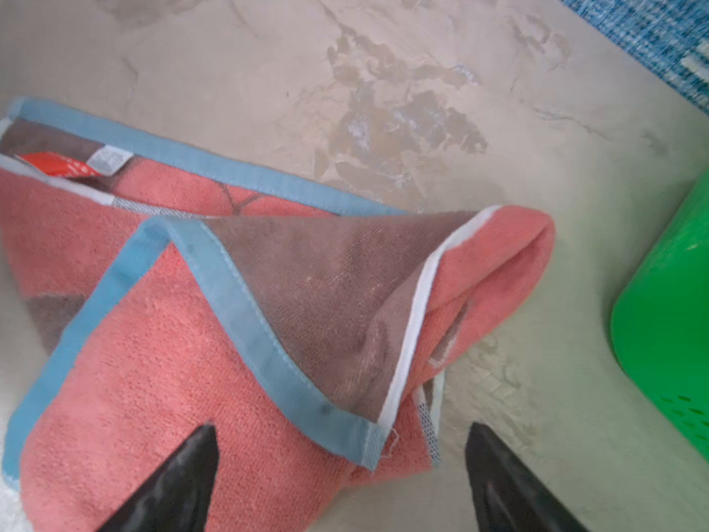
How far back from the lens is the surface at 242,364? Maybe 14.0 cm.
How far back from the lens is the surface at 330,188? Maybe 20.1 cm.
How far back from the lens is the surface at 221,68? Maybe 21.2 cm.
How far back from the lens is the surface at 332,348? Maybe 14.7 cm.
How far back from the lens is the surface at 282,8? Maybe 23.7 cm.
